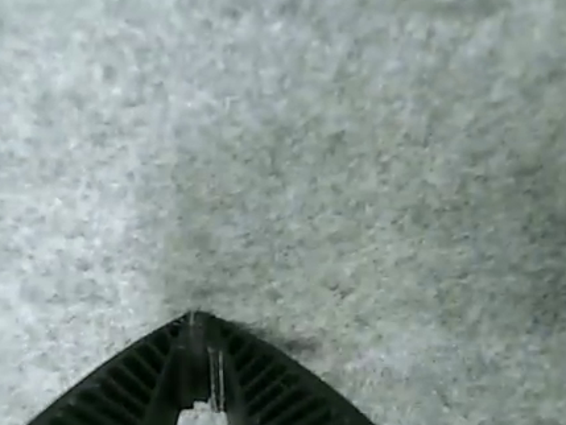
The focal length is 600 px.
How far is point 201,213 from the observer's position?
0.109 m

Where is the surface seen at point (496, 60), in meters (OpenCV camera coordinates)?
(0.035, -0.025, 0.103)

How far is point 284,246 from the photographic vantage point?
112 mm

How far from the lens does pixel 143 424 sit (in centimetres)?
9.2

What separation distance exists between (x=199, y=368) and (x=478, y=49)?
0.246ft

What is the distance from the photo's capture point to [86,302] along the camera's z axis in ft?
0.373

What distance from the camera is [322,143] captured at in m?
0.106

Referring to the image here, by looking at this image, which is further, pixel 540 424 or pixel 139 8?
pixel 540 424

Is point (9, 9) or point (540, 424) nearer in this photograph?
point (9, 9)

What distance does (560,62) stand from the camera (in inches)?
4.09

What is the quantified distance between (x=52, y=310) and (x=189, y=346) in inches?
1.10

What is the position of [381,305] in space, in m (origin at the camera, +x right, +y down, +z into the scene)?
(0.019, 0.018, 0.117)

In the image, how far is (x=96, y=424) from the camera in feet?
0.297

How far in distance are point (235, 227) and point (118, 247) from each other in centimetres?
2.2

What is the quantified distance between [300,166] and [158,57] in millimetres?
30

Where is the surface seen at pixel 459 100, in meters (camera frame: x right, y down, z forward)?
(0.030, -0.019, 0.105)

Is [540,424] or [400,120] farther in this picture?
[540,424]

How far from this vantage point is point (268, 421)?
9.4 centimetres

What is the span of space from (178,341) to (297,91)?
0.051 meters

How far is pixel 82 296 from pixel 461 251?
2.84 inches

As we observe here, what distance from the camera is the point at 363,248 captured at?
0.113 m
